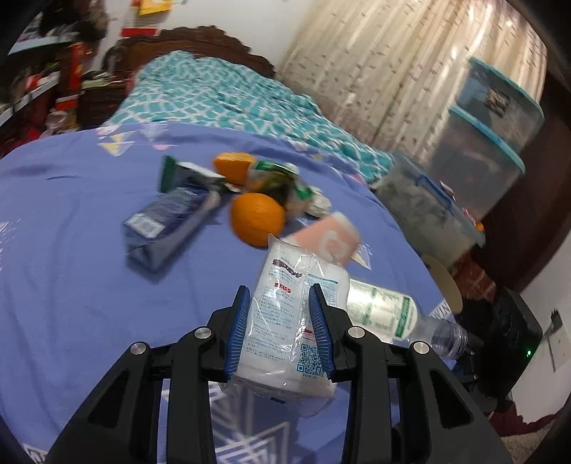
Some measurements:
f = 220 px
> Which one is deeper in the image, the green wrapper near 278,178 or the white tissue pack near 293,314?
the green wrapper
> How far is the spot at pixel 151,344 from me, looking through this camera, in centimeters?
15.2 centimeters
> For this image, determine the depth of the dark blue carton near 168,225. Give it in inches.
7.7 inches
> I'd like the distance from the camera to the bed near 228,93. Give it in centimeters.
118.7 centimeters
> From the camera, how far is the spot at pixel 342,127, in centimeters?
156.4 centimeters
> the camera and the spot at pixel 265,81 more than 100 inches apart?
no
